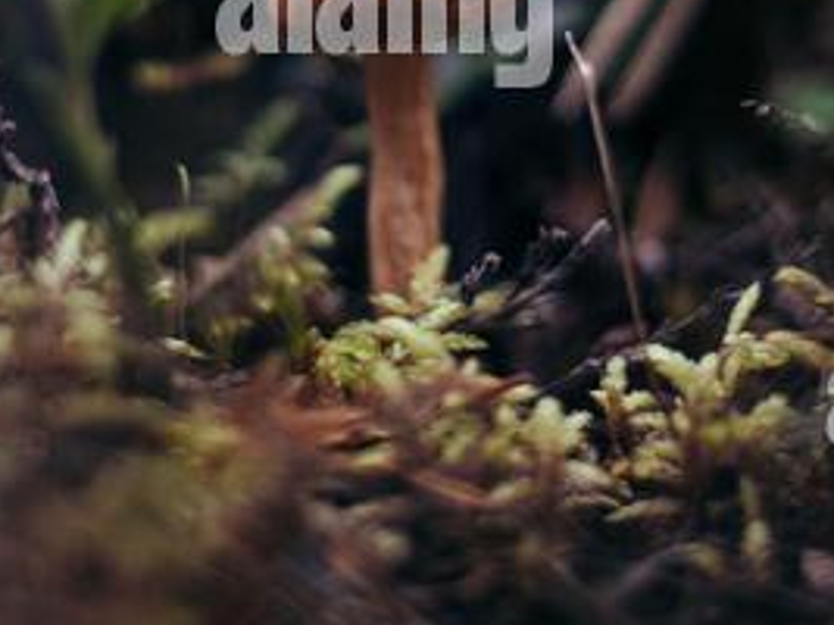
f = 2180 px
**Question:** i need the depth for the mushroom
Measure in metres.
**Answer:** 0.269

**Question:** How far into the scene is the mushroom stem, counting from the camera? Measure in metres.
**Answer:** 0.273

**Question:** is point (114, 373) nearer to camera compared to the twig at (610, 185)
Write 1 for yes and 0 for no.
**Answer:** 1

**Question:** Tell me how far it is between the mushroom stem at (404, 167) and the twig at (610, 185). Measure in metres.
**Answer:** 0.027

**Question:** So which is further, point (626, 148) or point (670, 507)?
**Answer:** point (626, 148)

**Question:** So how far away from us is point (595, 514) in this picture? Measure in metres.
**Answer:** 0.223

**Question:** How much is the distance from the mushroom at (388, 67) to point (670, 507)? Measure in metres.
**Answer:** 0.070

